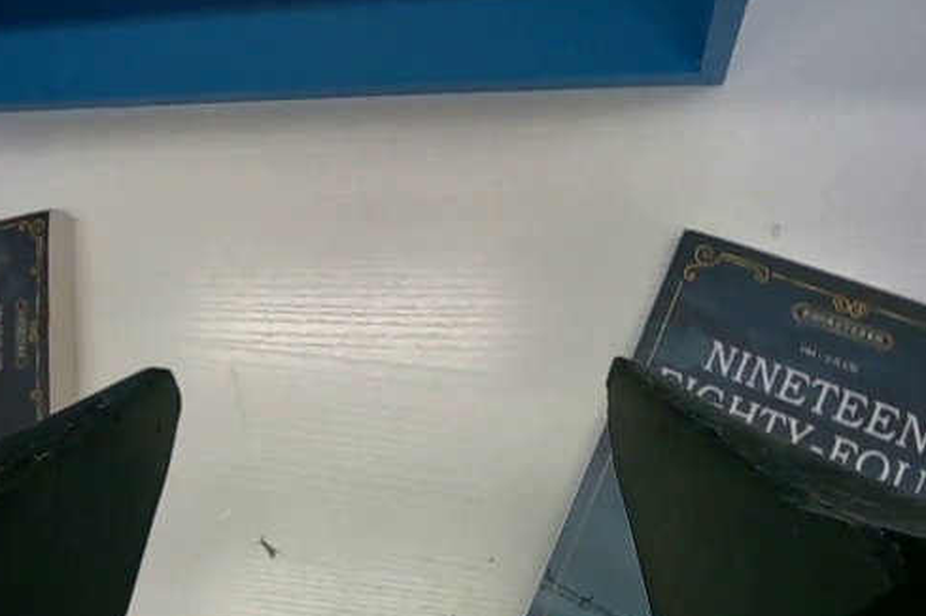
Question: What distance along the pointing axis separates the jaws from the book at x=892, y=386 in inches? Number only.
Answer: 3.0

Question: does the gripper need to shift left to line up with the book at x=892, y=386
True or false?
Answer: false

